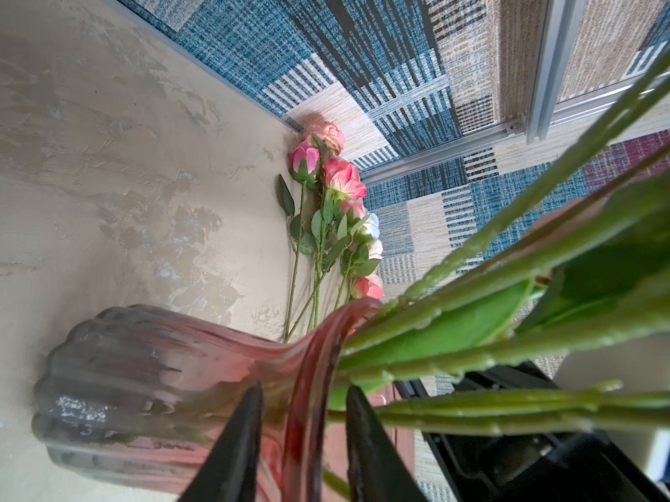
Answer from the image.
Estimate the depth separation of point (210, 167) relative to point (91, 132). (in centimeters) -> 10.6 cm.
